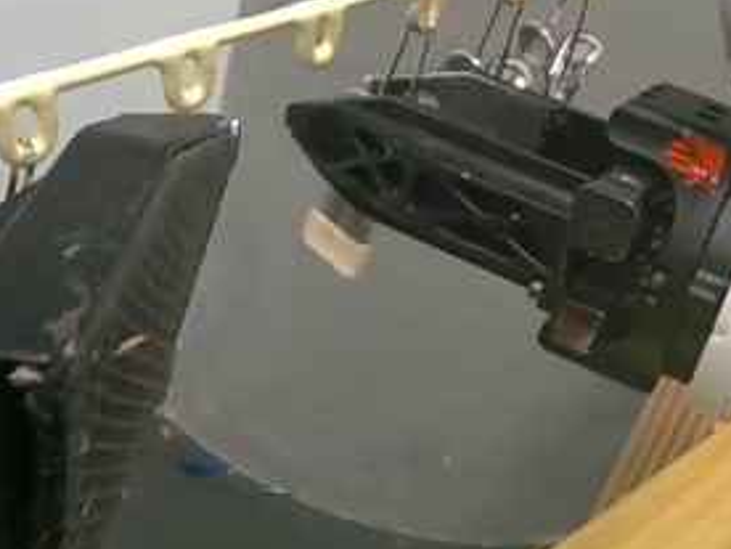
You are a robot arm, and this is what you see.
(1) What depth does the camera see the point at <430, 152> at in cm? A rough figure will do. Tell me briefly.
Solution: Estimated at 21 cm.
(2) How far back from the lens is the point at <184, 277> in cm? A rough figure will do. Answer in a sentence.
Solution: The camera is 9 cm from the point at <184, 277>.
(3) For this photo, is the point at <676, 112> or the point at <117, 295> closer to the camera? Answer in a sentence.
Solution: That would be the point at <117, 295>.
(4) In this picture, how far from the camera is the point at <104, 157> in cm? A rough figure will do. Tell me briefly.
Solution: Roughly 8 cm.
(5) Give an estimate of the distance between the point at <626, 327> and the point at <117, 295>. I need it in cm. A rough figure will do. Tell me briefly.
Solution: Around 15 cm, point to point.
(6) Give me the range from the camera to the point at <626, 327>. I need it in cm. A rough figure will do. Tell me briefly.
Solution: Somewhere near 21 cm.
